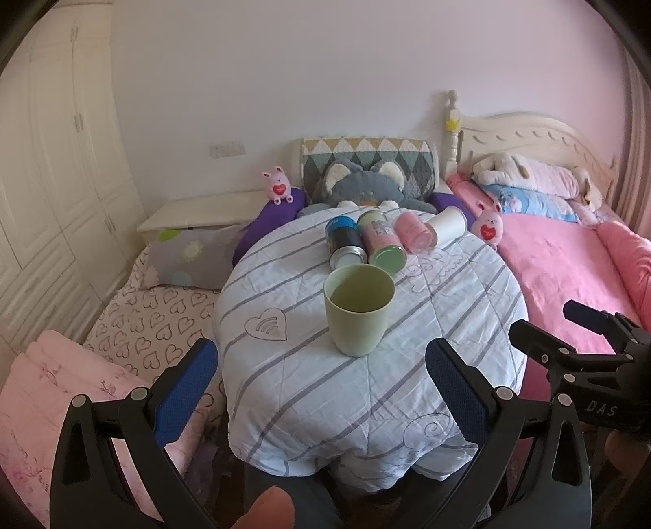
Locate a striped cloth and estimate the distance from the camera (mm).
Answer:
(309,391), 276 mm

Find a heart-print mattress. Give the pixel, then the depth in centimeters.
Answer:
[151, 313], 97.8 centimeters

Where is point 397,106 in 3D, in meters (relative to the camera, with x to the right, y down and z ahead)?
(0.412, -0.860, 1.090)

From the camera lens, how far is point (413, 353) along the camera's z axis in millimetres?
303

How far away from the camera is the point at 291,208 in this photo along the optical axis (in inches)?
41.28

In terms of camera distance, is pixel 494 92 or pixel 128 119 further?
pixel 128 119

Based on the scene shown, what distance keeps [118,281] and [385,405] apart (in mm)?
2029

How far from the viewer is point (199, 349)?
94 mm

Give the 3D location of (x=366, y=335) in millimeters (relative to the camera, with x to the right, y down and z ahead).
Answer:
(52, 76, 270)

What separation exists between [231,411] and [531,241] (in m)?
1.091

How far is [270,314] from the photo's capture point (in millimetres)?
377

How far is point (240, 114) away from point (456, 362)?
5.130ft

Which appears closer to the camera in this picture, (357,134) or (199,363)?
(199,363)

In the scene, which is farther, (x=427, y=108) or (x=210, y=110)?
(x=210, y=110)

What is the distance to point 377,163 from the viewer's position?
1.071 m

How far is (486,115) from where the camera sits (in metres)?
0.994

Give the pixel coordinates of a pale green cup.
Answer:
(359, 309)

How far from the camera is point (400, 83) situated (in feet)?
3.300

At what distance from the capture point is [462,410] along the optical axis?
7.1 cm

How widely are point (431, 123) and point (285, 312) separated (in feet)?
4.291
